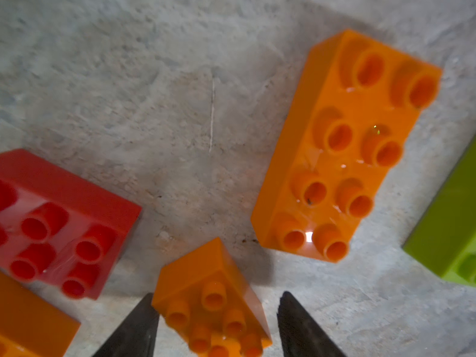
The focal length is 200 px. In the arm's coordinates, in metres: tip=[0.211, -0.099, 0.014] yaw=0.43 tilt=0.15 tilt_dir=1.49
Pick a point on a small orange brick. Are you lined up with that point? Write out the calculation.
Small orange brick: pixel (206, 270)
Spot straight below the gripper: (219, 298)
Offset right in the image ~ -0.005 m
Offset up in the image ~ 0.025 m
Image right, in the arm's axes = (cos(yaw), sin(yaw)) = (cos(0.43), sin(0.43)) = (0.909, 0.417)
Image up, in the arm's axes = (-sin(yaw), cos(yaw)) = (-0.417, 0.909)
Move = offset right * image right + offset up * image up = -0.005 * (0.909, 0.417) + 0.025 * (-0.417, 0.909) = (-0.015, 0.021) m
New position = tip + move = (0.211, -0.099) + (-0.015, 0.021) = (0.196, -0.078) m
Distance to move = sqrt((-0.015)**2 + 0.021**2) = 0.026 m
Lined up (within 0.02 m)? 0.026 >= 0.02, so no
